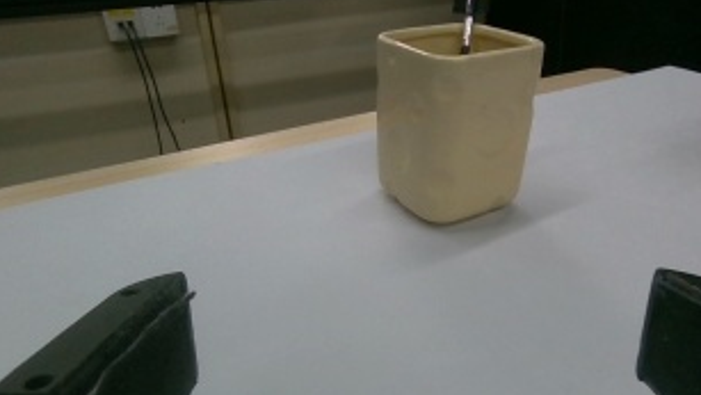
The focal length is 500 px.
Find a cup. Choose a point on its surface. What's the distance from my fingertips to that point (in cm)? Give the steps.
Where the fingertips would meet: at (414, 289), depth ≈ 11.2 cm
Cup: at (453, 94), depth ≈ 27.1 cm
Forward = object depth - fingertip depth = 27.1 - 11.2 = 15.9 cm
Right of the fingertips ≈ 3.7 cm
Down from the fingertips ≈ -9.7 cm
Straight-line distance = sqrt(forward^2 + right^2 + down^2) = sqrt(15.9^2 + 3.7^2 + (-9.7)^2) = 19.0 cm
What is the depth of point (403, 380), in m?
0.22
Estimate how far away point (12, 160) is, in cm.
121.3
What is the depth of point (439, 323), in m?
0.25
